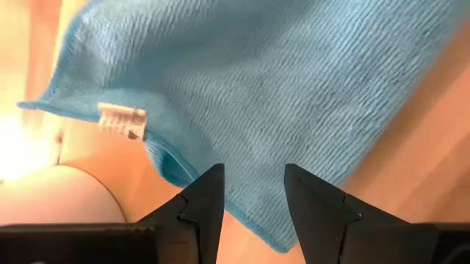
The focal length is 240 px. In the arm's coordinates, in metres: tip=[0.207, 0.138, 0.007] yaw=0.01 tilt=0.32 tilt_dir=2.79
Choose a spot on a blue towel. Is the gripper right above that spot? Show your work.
Blue towel: at (272, 81)
Where the gripper would land: (267, 160)
Error right in the image ≈ 0.001 m
Error up in the image ≈ 0.042 m
Image right, in the arm's axes = (cos(yaw), sin(yaw)) = (cos(0.01), sin(0.01)) = (1.000, 0.010)
Image up, in the arm's axes = (-sin(yaw), cos(yaw)) = (-0.010, 1.000)
Move = error right * image right + error up * image up = 0.001 * (1.000, 0.010) + 0.042 * (-0.010, 1.000) = (0.001, 0.042) m
Goal = tip + move = (0.207, 0.138) + (0.001, 0.042) = (0.208, 0.180) m
Length of the move = sqrt(0.001^2 + 0.042^2) = 0.042 m
Lined up (within 0.02 m)? 0.042 >= 0.02, so no
